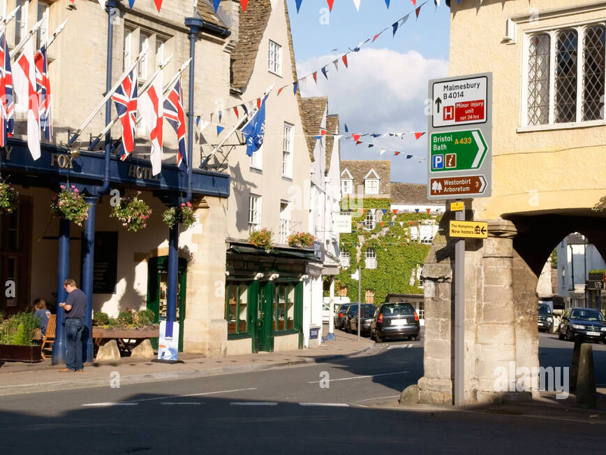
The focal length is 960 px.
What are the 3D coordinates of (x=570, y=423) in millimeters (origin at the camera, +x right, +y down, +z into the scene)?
(3798, 2790, 13607)

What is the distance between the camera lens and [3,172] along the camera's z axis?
19.3 meters

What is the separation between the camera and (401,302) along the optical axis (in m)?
46.7

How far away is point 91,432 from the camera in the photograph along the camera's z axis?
11175 millimetres

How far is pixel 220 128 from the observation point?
27.7 meters

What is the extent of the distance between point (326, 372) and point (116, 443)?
13024mm

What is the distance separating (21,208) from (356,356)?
1269 centimetres

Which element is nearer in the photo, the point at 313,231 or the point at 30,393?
the point at 30,393

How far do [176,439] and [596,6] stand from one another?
902 cm

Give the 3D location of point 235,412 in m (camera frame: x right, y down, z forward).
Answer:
(-0.97, 2.65, 13.89)

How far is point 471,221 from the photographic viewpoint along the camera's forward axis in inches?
601

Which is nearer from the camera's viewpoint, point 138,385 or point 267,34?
point 138,385

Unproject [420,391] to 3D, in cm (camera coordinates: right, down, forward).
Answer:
(195, 272, 1594)

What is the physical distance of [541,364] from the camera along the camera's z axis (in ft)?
83.3

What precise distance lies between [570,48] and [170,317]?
1297cm

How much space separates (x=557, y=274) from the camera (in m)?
76.6

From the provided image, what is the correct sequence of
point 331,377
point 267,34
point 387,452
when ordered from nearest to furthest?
1. point 387,452
2. point 331,377
3. point 267,34

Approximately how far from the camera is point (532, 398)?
1592 cm

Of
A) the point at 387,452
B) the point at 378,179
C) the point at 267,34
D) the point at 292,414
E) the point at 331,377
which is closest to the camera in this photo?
the point at 387,452

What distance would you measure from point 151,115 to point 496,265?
887 cm

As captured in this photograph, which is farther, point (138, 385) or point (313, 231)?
point (313, 231)

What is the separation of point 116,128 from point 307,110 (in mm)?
21799

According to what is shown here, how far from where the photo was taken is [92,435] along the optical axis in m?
10.9
